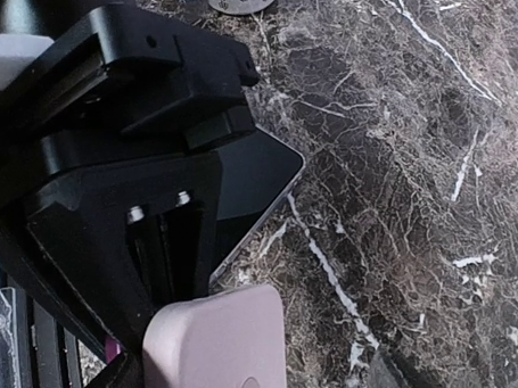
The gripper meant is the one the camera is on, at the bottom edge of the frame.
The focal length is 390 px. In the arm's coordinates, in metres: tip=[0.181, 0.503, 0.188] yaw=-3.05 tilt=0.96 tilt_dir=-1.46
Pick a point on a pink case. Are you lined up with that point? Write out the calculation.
Pink case: pixel (213, 349)
Going straight down, the gripper lands at: (261, 373)
Error right in the image ≈ -0.013 m
Error up in the image ≈ 0.007 m
Image right, in the arm's axes = (cos(yaw), sin(yaw)) = (cos(-3.05), sin(-3.05)) = (-0.996, -0.091)
Image up, in the arm's axes = (-sin(yaw), cos(yaw)) = (0.091, -0.996)
Move = error right * image right + error up * image up = -0.013 * (-0.996, -0.091) + 0.007 * (0.091, -0.996) = (0.014, -0.006) m
New position = tip + move = (0.181, 0.503) + (0.014, -0.006) = (0.195, 0.497) m
Distance to move = sqrt(0.014^2 + (-0.006)^2) = 0.015 m
Lined up (within 0.02 m)? 0.015 < 0.02, so yes
